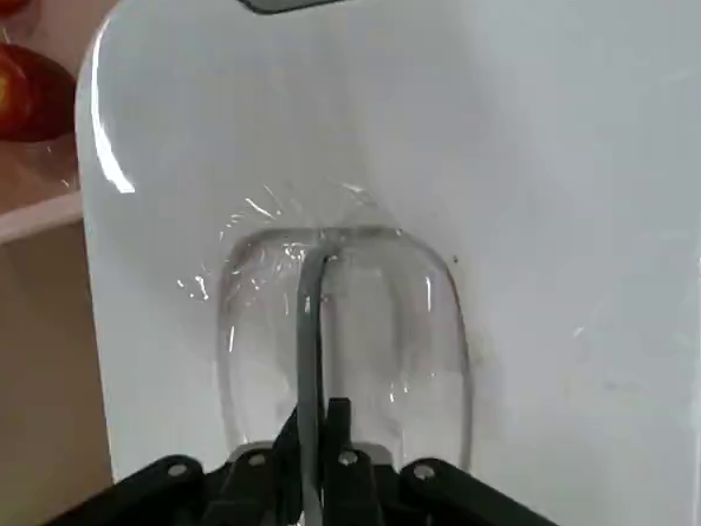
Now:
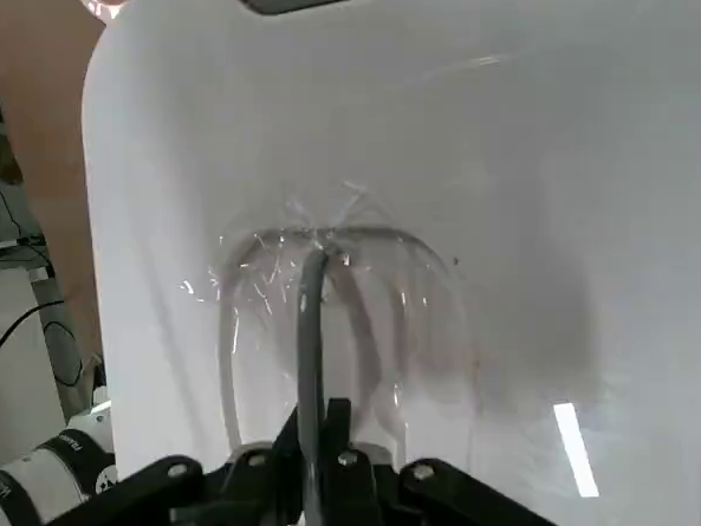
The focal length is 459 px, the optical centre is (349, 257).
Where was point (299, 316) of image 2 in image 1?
moved
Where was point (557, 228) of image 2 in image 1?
hidden
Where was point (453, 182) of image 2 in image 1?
hidden
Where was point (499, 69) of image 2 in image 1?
hidden
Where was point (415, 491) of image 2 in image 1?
on the gripper
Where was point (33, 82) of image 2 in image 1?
out of view
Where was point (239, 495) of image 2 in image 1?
on the gripper
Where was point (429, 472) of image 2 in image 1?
on the gripper
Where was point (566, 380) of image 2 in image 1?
out of view
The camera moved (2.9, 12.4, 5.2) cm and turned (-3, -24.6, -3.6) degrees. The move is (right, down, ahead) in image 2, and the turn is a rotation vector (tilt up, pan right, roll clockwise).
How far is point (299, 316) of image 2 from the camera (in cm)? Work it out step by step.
In image 1: it moved, so can't triangulate
Estimated depth: about 16.3 cm
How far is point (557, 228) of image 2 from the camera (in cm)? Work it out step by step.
In image 1: hidden, so can't triangulate
Estimated depth: about 15.5 cm
